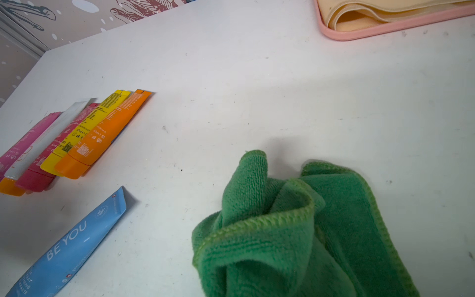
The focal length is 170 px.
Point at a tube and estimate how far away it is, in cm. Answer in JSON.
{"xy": [86, 152], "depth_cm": 20.9}
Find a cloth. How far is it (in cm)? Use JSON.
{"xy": [347, 15], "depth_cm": 17.4}
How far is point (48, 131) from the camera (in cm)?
27.8
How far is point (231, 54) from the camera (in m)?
0.208
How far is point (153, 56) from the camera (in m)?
0.275
